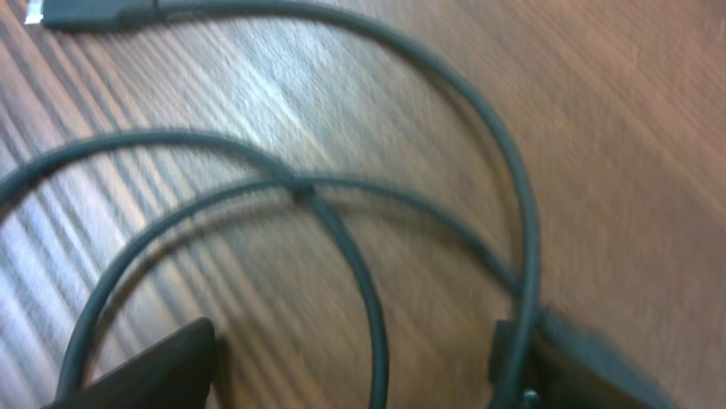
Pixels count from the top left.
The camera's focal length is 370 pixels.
Roughly how far is the spot at pixel (526, 192) from the spot at pixel (207, 374) in the actual scene (mm)?
Answer: The distance of the spot at pixel (526, 192) from the spot at pixel (207, 374) is about 99 millimetres.
Estimate how far the spot at pixel (403, 386) lies from the spot at pixel (695, 288) in the physical scene. (in mm)
Answer: Going straight from the spot at pixel (695, 288) to the spot at pixel (403, 386) covers 89 millimetres.
Which one is more in the foreground, the spot at pixel (101, 64) or the spot at pixel (207, 374)?
Answer: Of the spot at pixel (101, 64) and the spot at pixel (207, 374), the shallower in depth is the spot at pixel (207, 374).
Depth of the spot at pixel (403, 386) from the viewer (mm)?
Answer: From the lens, the spot at pixel (403, 386) is about 98 millimetres away.
In this picture, how far from the camera is the spot at pixel (553, 314) (mm)?
Answer: The distance from the camera to the spot at pixel (553, 314) comes out to 102 millimetres.
